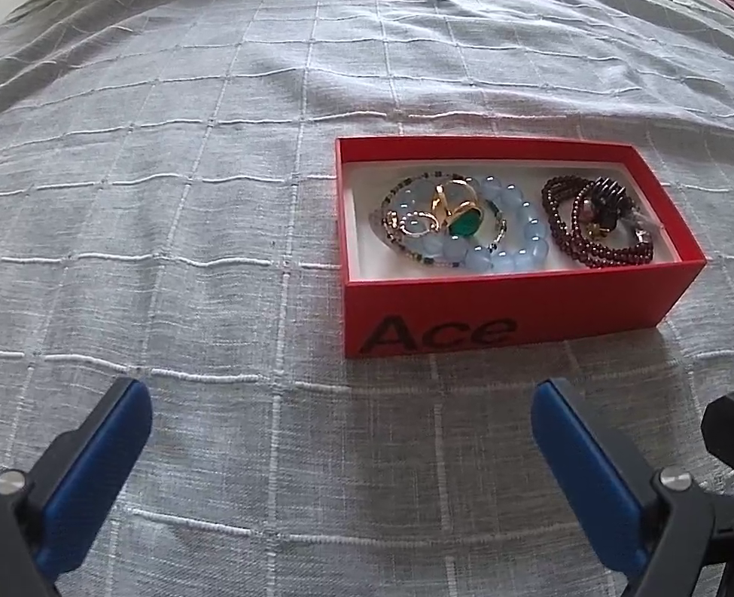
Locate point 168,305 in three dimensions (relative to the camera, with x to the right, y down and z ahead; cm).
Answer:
(-10.5, 0.5, 22.9)

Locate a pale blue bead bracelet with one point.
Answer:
(510,251)

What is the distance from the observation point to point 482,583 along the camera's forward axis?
0.158 m

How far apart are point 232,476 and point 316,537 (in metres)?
0.044

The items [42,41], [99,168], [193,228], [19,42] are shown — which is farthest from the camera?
[19,42]

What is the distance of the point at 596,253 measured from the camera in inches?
8.02

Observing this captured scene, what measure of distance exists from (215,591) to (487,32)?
50.7 centimetres

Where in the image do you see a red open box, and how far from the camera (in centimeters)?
(516,318), 20.0 centimeters

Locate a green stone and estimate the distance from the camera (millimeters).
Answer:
(462, 224), 204 millimeters

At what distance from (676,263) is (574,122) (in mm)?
184

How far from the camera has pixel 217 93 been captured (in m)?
0.348

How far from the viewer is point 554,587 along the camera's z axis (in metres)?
0.155

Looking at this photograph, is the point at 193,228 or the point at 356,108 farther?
the point at 356,108

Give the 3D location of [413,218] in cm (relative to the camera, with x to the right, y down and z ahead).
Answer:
(2.2, -3.7, 21.2)

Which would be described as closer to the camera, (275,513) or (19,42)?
(275,513)

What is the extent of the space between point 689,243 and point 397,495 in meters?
0.186

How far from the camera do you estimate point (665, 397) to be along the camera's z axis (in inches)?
7.95

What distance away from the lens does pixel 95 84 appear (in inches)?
14.44

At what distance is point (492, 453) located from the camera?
192mm

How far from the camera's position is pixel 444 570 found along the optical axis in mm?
162
